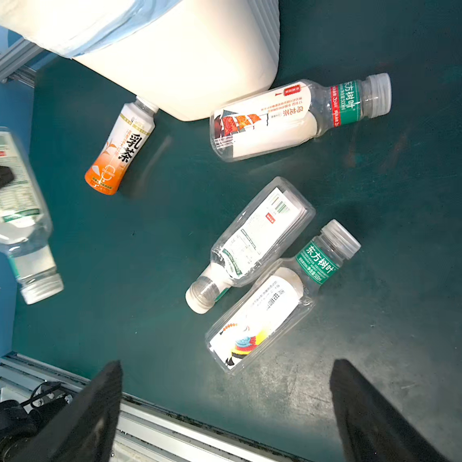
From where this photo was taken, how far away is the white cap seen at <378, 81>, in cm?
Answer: around 27.9 cm
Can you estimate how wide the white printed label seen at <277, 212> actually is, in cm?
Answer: around 4.1 cm
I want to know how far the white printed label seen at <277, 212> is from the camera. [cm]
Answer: around 30.2 cm
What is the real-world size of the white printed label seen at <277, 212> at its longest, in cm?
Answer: around 11.3 cm
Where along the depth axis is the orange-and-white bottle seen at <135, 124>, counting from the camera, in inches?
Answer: around 17.9 in
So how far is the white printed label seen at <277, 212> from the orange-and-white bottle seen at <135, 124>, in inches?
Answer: around 11.6 in
